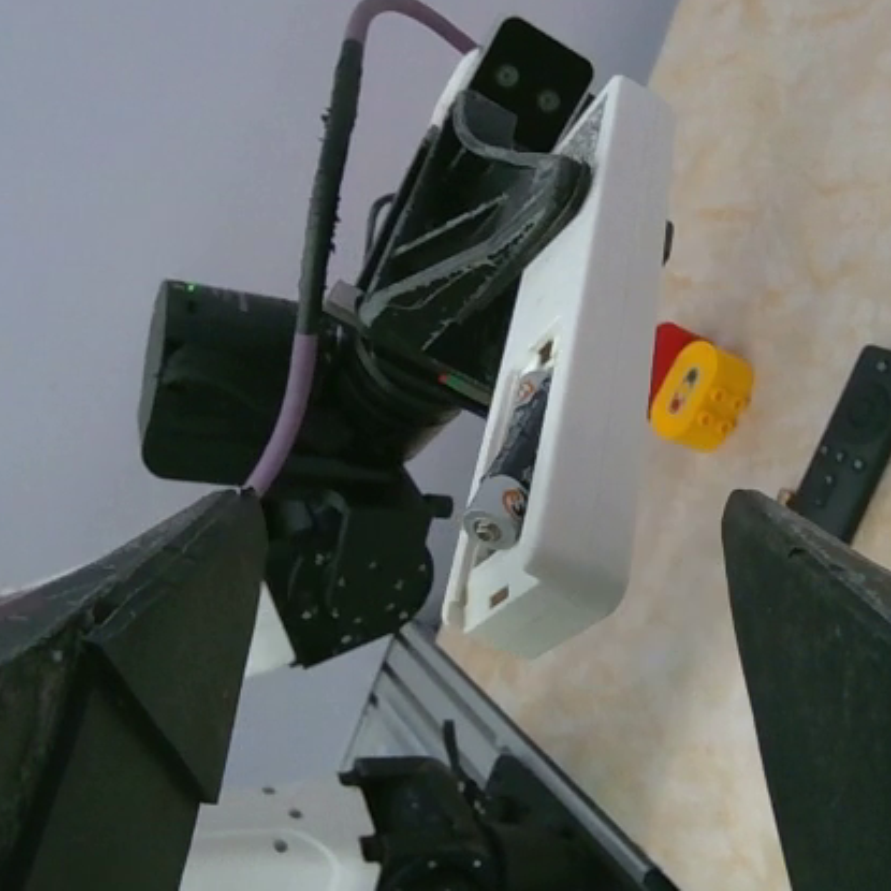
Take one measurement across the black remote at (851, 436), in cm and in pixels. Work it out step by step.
True size ≈ 3.5 cm
Edges: (828, 425), (890, 455)
Size in pixels = √((890 − 828)² + (455 − 425)²) = 69 px
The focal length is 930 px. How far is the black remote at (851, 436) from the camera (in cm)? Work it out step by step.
Distance from the camera = focal length × true size / size in pixels = 930 × 3.5 / 69 = 47.2 cm
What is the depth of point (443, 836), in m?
0.462
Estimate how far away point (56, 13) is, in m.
0.615
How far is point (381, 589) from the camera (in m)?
0.370
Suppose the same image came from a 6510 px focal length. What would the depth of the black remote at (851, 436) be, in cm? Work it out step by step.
Distance from the camera = focal length × true size / size in pixels = 6510 × 3.5 / 69 = 330.2 cm
